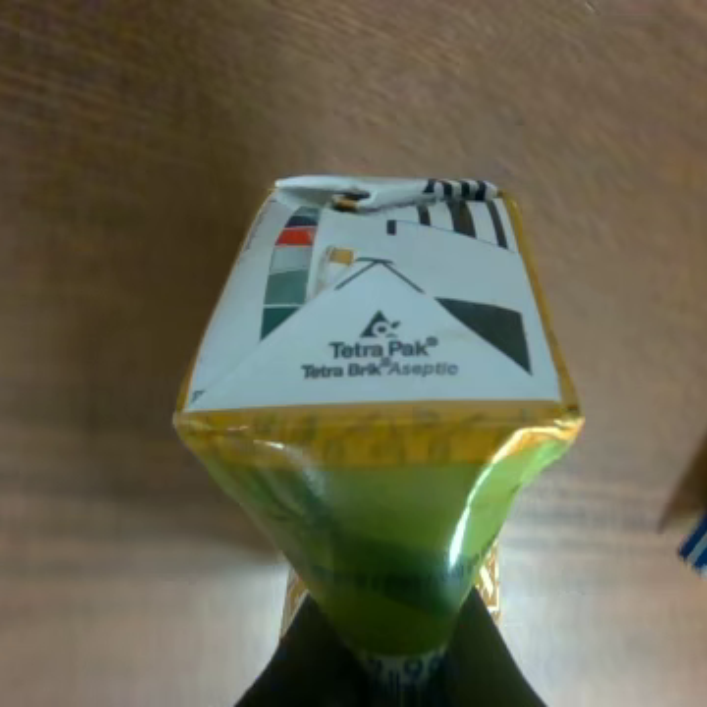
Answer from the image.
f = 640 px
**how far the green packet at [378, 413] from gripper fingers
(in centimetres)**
4.7 centimetres

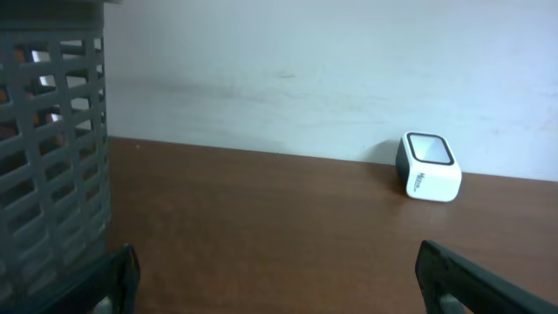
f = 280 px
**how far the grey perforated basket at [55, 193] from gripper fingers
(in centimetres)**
24.0 centimetres

